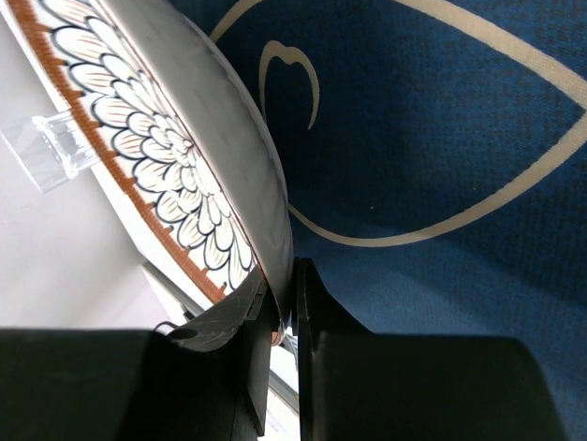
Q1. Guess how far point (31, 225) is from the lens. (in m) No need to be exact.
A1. 0.63m

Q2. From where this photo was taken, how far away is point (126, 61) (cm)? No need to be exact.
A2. 19cm

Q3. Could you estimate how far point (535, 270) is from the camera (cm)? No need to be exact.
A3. 11cm

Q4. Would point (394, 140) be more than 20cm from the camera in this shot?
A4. no

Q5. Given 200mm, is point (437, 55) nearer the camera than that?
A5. yes

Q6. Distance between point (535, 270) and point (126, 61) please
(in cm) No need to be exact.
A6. 21cm

